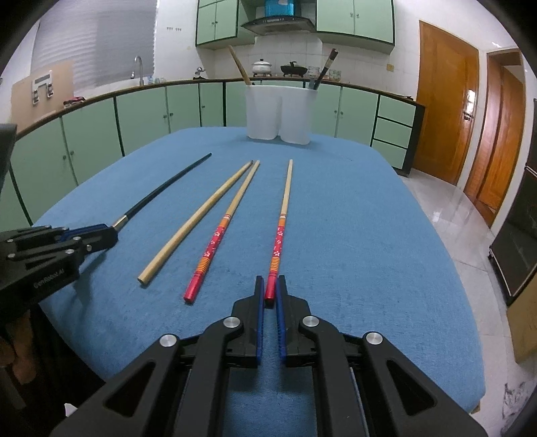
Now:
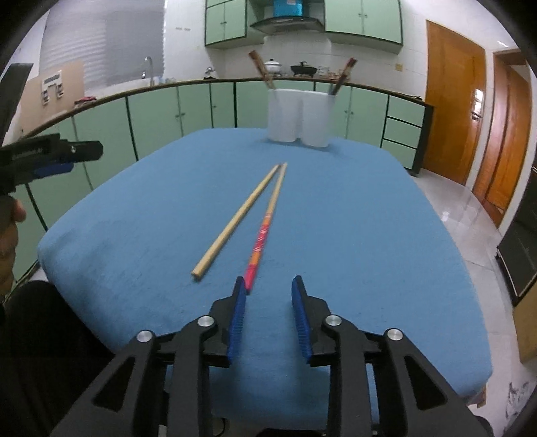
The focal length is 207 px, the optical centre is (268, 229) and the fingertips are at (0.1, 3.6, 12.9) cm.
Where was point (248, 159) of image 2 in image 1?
[220, 157]
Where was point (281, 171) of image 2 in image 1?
[252, 169]
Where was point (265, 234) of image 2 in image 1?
[219, 237]
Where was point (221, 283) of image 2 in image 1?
[165, 291]
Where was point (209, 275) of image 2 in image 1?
[156, 282]
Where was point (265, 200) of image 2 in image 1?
[228, 200]
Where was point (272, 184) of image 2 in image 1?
[239, 182]
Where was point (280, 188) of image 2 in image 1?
[246, 187]
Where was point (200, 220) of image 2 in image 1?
[157, 222]
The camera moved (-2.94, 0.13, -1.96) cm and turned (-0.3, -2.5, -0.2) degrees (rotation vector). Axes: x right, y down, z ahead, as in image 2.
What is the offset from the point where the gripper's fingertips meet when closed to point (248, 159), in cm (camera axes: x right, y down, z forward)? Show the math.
Match in image 1: (220, 157)
Lens distortion: too large to triangulate
Depth ~ 34.5 cm
Right of the camera ~ -3.6 cm
Down from the camera ~ -12.1 cm
Offset = (right, down, depth) - fingertips = (-3.6, -12.1, 34.5) - (0.1, 3.6, 12.9) = (-3.7, -15.7, 21.6) cm
Between the fingers? no
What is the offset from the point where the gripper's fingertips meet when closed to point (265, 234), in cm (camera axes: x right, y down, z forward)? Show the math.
Match in image 1: (219, 237)
Lens distortion: small
Corrected for the turn = (219, 237) rotated by (0.3, 2.5, 0.2) degrees = (228, 236)
Shift in x = 228 - 265 = -37 px
Pixels from centre = 228 - 268 = -40 px
Depth = (focal length * move right - pixels from centre * move ahead) / shift = (207 * (-2.94) - (-40) * (-1.96)) / (-37) = (-608.58 - 78.4) / (-37) = -686.98 / (-37) = 18.6 cm
Right of the camera = (x - centre x) * depth / focal length = (265 - 268) * 18.6 / 207 = -0.3 cm
Down from the camera = (y - centre y) * depth / focal length = (234 - 229) * 18.6 / 207 = 0.4 cm
Offset = (right, down, depth) - fingertips = (-0.3, 0.4, 18.6) - (0.1, 3.6, 12.9) = (-0.4, -3.2, 5.7) cm
Between the fingers? no
